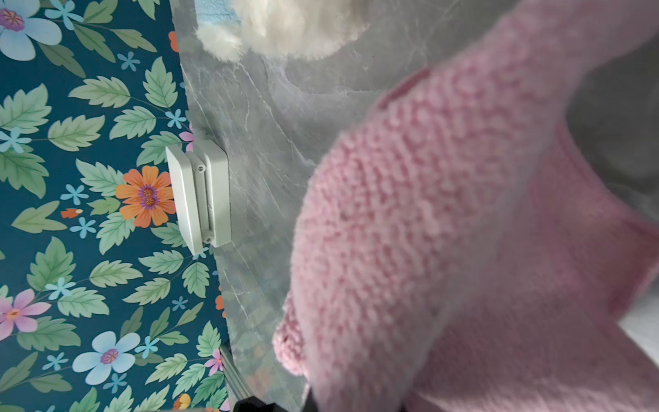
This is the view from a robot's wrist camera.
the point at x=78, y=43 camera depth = 40.2 centimeters
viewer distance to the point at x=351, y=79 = 17.4 centimeters
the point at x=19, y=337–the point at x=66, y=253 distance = 12.7 centimeters
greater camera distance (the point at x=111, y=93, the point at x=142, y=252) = the point at x=142, y=252
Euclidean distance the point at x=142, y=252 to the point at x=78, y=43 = 32.3 centimeters
